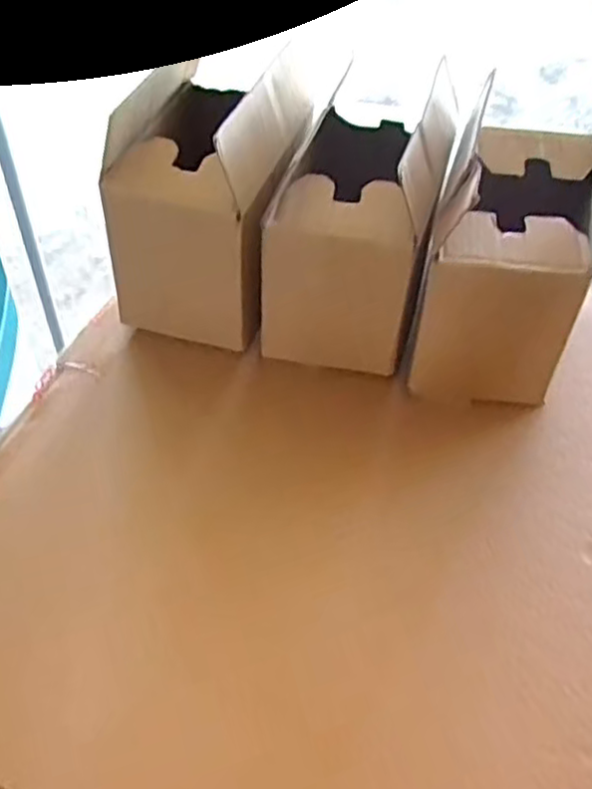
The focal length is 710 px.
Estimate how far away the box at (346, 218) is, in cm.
67.9
